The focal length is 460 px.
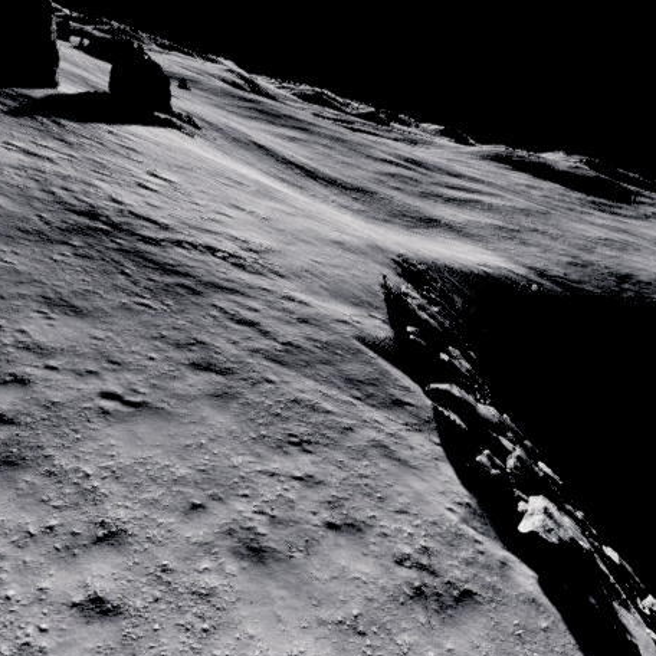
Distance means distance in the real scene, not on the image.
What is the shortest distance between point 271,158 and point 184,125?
59.4ft

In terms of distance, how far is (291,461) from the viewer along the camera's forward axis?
31.3 ft

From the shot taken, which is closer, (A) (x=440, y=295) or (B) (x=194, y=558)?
(B) (x=194, y=558)

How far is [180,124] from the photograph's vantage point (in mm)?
54753

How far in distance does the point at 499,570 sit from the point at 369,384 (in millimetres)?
5820

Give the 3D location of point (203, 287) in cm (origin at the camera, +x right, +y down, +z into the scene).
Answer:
(-414, -139, 1525)

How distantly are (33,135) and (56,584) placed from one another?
81.4ft

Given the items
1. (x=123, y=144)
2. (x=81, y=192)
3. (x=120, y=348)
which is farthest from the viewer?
(x=123, y=144)

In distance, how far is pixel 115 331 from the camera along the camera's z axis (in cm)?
1154

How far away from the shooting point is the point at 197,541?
24.3 ft

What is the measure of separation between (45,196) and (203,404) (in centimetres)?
1249

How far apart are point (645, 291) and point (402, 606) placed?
80712mm

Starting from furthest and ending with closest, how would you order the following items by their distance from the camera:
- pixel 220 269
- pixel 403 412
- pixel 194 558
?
pixel 220 269
pixel 403 412
pixel 194 558

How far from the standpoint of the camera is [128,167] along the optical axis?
24.3m

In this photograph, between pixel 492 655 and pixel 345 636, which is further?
pixel 492 655

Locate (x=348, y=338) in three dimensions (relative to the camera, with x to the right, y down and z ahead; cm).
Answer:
(68, 33, 1525)

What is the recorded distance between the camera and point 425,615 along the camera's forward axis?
7.53 meters

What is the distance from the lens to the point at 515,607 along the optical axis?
8212mm

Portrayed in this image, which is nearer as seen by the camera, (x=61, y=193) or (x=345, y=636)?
(x=345, y=636)

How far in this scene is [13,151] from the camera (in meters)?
20.2

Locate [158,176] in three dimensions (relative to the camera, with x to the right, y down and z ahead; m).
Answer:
(-9.32, -8.40, 25.01)

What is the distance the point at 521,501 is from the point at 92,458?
921 centimetres

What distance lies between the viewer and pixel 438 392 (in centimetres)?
1313
